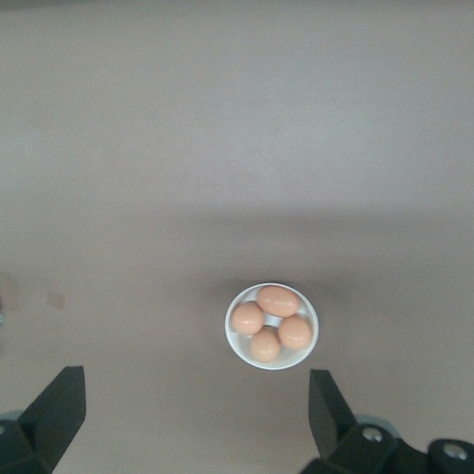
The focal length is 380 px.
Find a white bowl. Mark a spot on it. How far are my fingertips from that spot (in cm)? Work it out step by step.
Where the fingertips would meet: at (200, 377), depth ≈ 16.4 cm
White bowl: at (287, 357), depth ≈ 50.9 cm
Ahead = object depth - fingertip depth = 50.9 - 16.4 = 34.5 cm
Right of the fingertips ≈ 9.4 cm
Down from the fingertips ≈ 9.9 cm
Distance = √(ahead² + right² + down²) = √(34.5² + 9.4² + 9.9²) = 37.1 cm
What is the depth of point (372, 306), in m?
0.52
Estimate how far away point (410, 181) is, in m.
0.49
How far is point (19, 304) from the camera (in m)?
0.60
